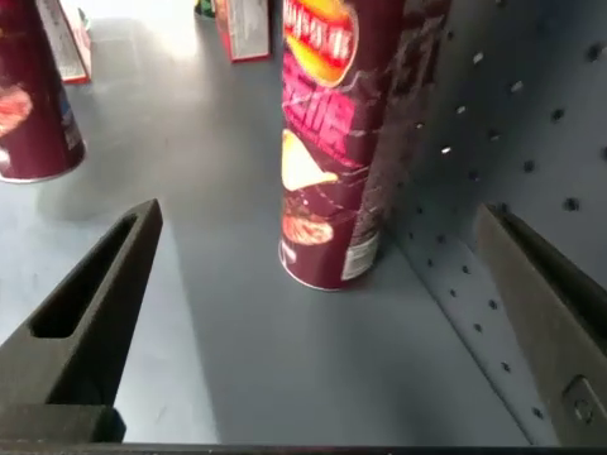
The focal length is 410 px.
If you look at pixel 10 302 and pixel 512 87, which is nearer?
pixel 512 87

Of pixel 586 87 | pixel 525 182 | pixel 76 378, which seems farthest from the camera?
pixel 525 182

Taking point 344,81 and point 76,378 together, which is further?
point 344,81

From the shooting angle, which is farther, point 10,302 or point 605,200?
point 10,302

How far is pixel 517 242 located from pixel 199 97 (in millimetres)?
383

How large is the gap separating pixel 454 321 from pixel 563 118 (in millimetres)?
141

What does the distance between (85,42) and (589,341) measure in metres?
0.542

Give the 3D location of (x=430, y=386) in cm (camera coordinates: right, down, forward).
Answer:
(7.3, 9.2, 24.0)

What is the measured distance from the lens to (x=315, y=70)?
173 mm

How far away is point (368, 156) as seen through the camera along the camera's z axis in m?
0.193

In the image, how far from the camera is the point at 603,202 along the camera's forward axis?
0.533 ft

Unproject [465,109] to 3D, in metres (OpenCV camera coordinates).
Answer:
(0.081, -0.059, 0.209)

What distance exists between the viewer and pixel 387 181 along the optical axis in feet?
0.704

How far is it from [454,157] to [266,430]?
180 millimetres

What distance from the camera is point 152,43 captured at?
0.497 m

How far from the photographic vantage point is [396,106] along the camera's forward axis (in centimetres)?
17.8

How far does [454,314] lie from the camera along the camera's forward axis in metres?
0.260

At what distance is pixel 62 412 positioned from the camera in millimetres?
61

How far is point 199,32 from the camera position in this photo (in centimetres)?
51.7

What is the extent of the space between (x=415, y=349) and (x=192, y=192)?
206mm

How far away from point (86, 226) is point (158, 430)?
0.165 metres

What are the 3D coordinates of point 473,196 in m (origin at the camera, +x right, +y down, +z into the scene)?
(0.090, -0.017, 0.222)

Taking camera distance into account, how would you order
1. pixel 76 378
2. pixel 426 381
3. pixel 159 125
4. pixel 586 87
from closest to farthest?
pixel 76 378 < pixel 586 87 < pixel 426 381 < pixel 159 125
